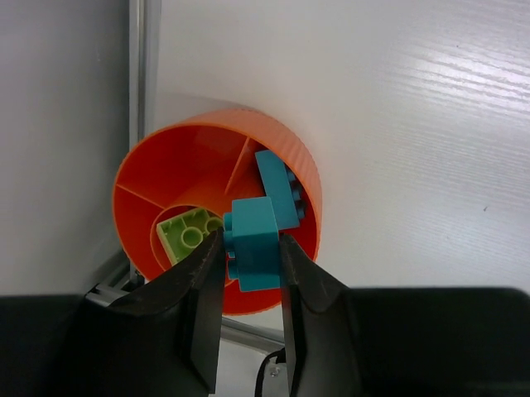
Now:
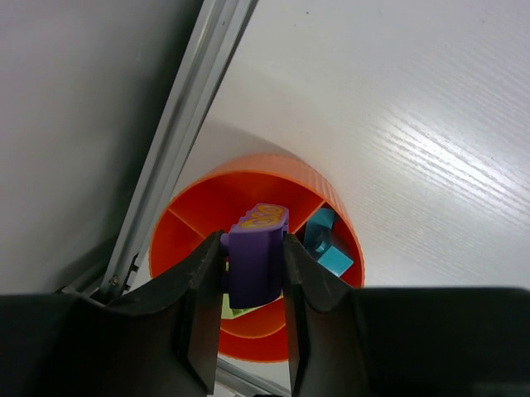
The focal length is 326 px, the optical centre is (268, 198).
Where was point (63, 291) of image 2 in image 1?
[97, 288]
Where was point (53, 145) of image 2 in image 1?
[31, 156]
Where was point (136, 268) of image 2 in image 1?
hidden
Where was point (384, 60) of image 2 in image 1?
out of view
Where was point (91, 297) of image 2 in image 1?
[122, 289]
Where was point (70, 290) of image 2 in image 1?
[103, 286]
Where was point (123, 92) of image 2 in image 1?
[89, 94]
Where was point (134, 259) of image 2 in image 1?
hidden
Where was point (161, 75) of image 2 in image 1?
[122, 69]
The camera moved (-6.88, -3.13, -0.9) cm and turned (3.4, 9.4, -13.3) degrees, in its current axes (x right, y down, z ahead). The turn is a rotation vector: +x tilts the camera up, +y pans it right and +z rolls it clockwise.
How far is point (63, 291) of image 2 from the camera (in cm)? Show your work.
In image 1: (97, 288)
Lens distortion: small
Corrected for the turn = (97, 288) rotated by (-3.4, -9.4, 13.3) degrees = (-3, 266)
Shift in x = -3 − 63 = -66 px
Pixels from centre = -3 − 268 = -271 px
Depth = (focal length × move right − pixels from centre × move ahead) / shift = (326 × (-6.88) − (-271) × (-0.9)) / (-66) = (-2242.88 − 243.9) / (-66) = -2486.78 / (-66) = 37.7 cm
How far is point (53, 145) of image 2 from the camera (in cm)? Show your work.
In image 1: (31, 156)
Lens distortion: small
Corrected for the turn = (31, 156) rotated by (-3.4, -9.4, 13.3) degrees = (-41, 104)
Shift in x = -41 − 53 = -94 px
Pixels from centre = -41 − 268 = -309 px
Depth = (focal length × move right − pixels from centre × move ahead) / shift = (326 × (-6.88) − (-309) × (-0.9)) / (-94) = (-2242.88 − 278.1) / (-94) = -2520.98 / (-94) = 26.8 cm
